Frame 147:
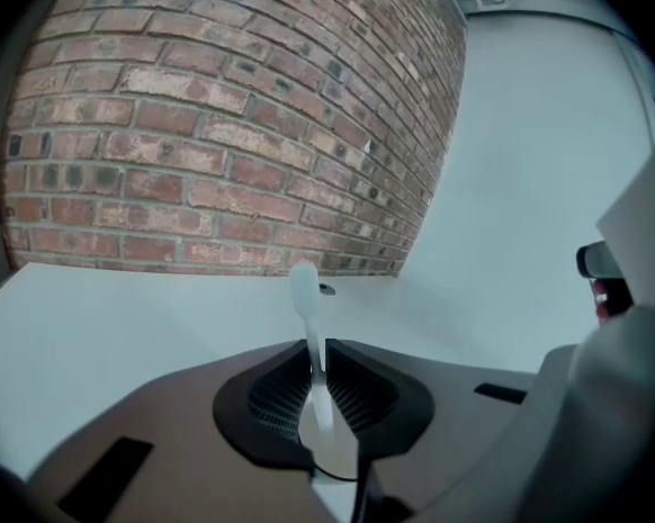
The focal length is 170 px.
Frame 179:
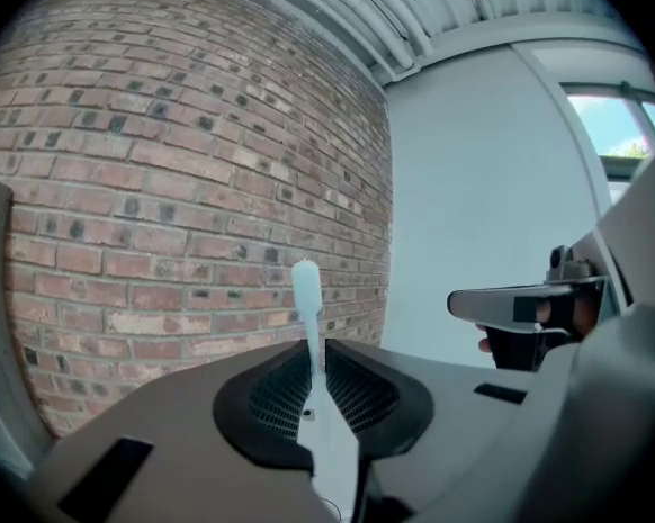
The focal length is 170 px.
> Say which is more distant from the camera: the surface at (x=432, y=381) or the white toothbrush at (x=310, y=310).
The white toothbrush at (x=310, y=310).
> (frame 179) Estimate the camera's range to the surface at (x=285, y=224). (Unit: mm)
Around 458 mm.
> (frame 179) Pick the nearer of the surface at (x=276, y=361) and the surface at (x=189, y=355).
The surface at (x=276, y=361).
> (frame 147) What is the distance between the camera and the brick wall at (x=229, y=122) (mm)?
Around 218 mm.
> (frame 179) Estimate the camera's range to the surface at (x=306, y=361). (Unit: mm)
Around 96 mm.
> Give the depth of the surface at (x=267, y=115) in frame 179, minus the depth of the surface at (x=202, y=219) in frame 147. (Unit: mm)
118 mm.
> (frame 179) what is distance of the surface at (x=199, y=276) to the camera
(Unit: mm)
Around 312 mm.
